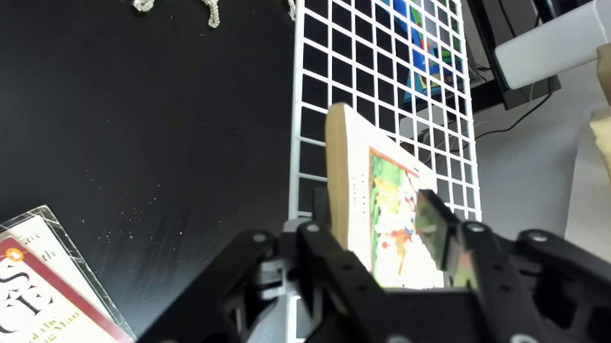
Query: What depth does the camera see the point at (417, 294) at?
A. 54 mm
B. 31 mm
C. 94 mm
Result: C.
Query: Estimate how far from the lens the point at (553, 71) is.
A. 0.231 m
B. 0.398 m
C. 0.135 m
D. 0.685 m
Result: D.
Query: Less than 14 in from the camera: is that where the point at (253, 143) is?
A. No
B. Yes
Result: A.
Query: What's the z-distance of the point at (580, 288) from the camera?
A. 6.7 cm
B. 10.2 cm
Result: B.
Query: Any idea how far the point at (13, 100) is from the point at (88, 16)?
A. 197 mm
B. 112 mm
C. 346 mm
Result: B.
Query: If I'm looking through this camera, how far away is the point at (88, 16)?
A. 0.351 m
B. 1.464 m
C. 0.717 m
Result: A.
